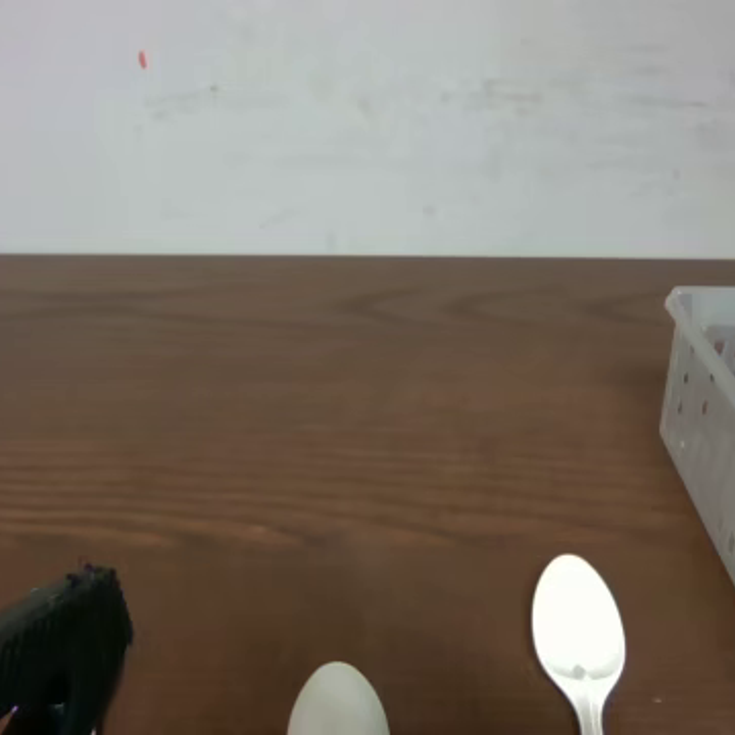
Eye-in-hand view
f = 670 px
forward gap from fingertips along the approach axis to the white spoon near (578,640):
12.2 cm.
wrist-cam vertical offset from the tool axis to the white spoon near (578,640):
14.4 cm down.
